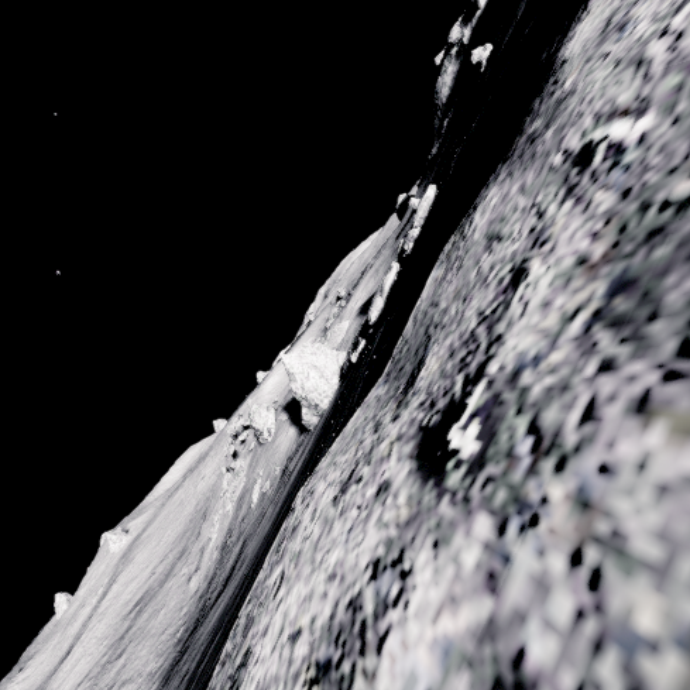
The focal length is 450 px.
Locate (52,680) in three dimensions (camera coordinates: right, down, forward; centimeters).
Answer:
(-2807, 3231, 3999)

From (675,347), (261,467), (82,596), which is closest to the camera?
(675,347)

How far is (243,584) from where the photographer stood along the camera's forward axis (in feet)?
44.2

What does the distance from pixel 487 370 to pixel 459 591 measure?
17.5 inches

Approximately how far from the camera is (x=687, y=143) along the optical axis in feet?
2.56

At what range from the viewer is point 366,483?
1170mm

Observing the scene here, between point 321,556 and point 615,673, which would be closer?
point 615,673

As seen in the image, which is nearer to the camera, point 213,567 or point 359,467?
point 359,467

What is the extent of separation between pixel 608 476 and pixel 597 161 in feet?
2.43

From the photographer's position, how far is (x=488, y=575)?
0.62m

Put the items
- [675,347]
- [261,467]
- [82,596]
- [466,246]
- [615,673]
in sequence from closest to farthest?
[615,673], [675,347], [466,246], [261,467], [82,596]

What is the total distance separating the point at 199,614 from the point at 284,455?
29.6ft

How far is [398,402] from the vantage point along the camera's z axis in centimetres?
133

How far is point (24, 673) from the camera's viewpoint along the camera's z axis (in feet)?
171

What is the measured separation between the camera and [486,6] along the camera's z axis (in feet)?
100

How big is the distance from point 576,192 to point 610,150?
0.30 ft

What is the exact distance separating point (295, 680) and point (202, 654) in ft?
55.9

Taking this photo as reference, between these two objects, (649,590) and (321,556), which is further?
(321,556)

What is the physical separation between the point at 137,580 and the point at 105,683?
14.7m

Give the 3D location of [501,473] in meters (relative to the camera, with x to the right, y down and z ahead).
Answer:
(0.24, 0.20, 0.71)

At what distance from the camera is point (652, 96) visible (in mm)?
932

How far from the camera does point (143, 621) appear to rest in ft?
100

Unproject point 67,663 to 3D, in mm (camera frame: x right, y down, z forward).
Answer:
(-26107, 29981, 39239)
